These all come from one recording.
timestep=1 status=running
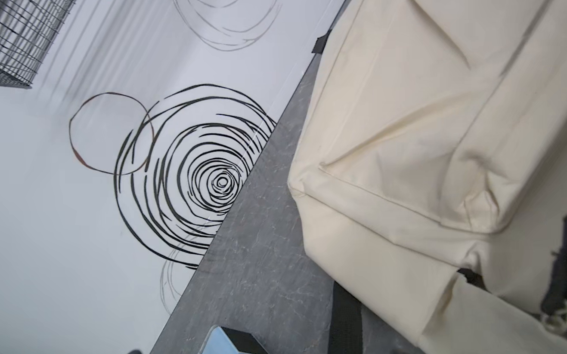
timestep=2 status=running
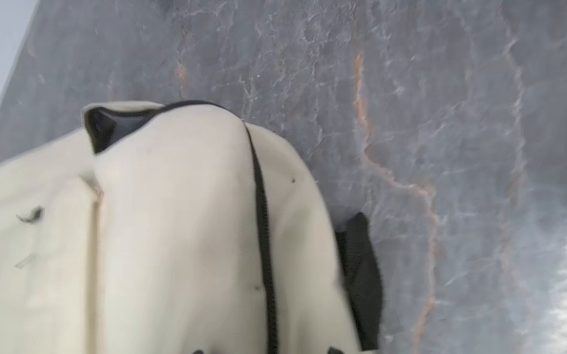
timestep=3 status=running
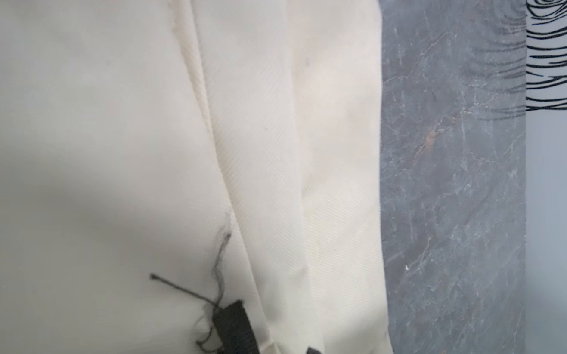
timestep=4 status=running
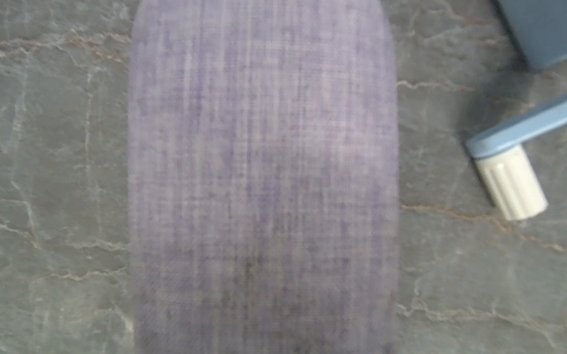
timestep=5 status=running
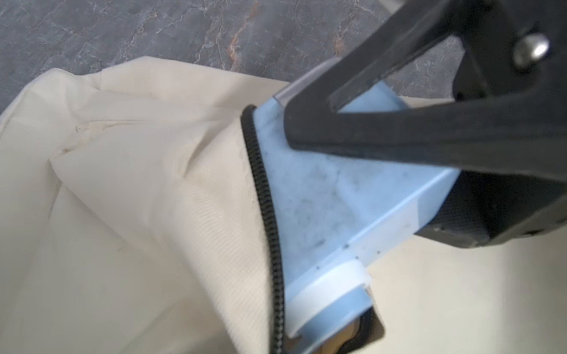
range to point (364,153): 88 millimeters
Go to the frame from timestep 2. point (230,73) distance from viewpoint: 259 millimeters
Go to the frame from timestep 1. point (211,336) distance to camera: 290 millimeters
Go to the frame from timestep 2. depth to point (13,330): 213 millimeters
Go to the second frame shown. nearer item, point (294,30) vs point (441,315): point (441,315)
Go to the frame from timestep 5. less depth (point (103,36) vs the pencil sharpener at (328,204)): the pencil sharpener at (328,204)
